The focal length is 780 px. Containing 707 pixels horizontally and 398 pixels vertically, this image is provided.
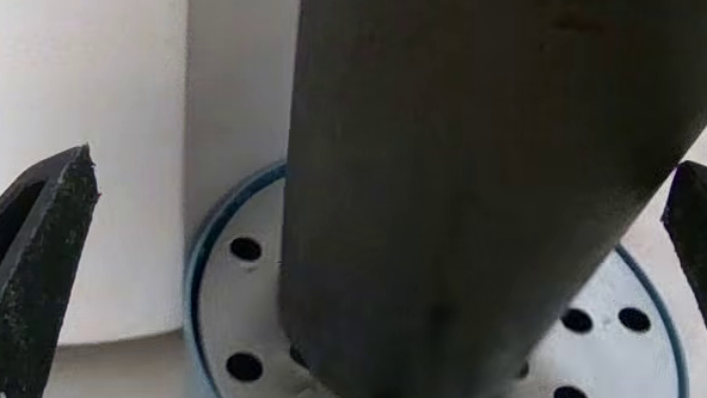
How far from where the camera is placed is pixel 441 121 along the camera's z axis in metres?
0.101

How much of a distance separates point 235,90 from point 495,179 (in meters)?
0.081

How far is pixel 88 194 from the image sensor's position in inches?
4.86

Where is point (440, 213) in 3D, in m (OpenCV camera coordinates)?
(0.012, 0.002, 0.114)

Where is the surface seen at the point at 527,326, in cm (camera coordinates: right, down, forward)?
(3.1, 2.3, 14.0)

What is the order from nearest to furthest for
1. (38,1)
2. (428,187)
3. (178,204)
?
(428,187), (38,1), (178,204)

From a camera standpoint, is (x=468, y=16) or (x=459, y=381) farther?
(x=459, y=381)

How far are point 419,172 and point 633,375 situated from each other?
0.099 metres

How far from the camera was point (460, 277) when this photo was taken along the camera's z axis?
124 mm

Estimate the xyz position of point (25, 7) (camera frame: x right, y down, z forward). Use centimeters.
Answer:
(-5.7, -3.3, 13.3)

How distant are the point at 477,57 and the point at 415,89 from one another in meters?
0.010

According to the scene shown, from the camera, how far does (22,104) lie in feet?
0.480

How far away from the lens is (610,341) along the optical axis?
0.615ft

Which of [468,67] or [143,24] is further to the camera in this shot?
[143,24]

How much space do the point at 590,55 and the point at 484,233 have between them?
35mm

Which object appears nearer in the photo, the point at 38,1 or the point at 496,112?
the point at 496,112

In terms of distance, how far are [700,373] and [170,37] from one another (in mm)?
199

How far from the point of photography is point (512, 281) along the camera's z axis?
0.411 feet

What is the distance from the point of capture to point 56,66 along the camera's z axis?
14.2 cm

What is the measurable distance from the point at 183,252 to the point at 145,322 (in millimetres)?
26

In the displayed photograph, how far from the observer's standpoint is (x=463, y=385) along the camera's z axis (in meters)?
0.151

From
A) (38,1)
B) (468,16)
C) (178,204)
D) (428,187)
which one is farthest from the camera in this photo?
(178,204)

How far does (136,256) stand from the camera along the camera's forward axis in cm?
18.4
